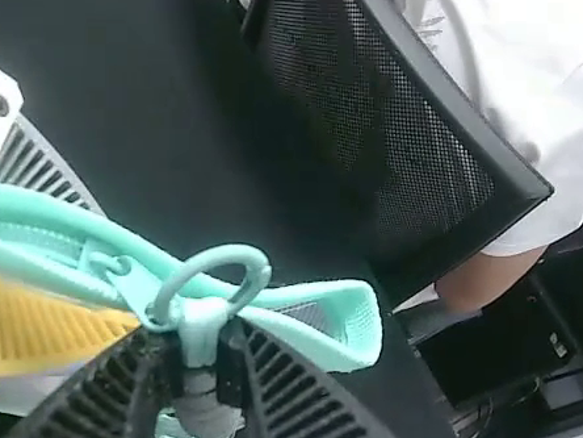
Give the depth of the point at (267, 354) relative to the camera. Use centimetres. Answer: 11.3 centimetres
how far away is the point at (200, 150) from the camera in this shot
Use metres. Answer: 0.504 metres
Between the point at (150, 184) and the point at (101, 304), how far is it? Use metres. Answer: 0.311 metres
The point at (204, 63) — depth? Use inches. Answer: 22.8 inches
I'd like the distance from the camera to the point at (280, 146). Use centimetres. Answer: 59.0 centimetres
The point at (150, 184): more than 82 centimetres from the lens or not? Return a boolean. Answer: False
